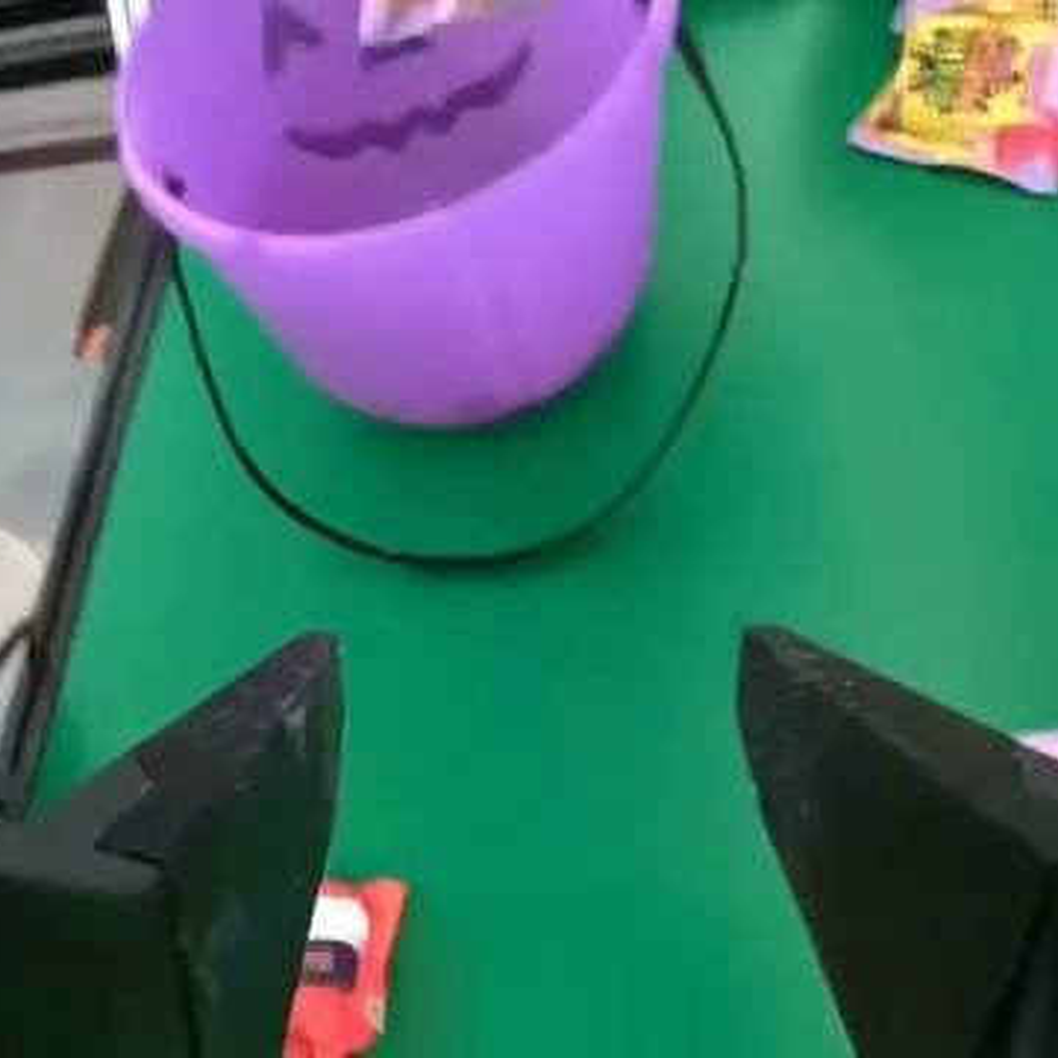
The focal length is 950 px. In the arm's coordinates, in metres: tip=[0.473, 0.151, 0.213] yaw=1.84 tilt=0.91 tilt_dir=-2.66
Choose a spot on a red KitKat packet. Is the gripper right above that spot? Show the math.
Red KitKat packet: at (339, 1012)
Where the gripper would land: (653, 920)
Error right in the image: about -0.088 m
Error up in the image: about -0.026 m
Image right, in the arm's axes = (cos(yaw), sin(yaw)) = (cos(1.84), sin(1.84)) = (-0.266, 0.964)
Image up, in the arm's axes = (-sin(yaw), cos(yaw)) = (-0.964, -0.266)
Move = error right * image right + error up * image up = -0.088 * (-0.266, 0.964) + (-0.026) * (-0.964, -0.266) = (0.048, -0.078) m
New position = tip + move = (0.473, 0.151) + (0.048, -0.078) = (0.521, 0.073) m
Length of the move = sqrt(0.048^2 + (-0.078)^2) = 0.092 m
Lined up (within 0.02 m)? 0.092 >= 0.02, so no
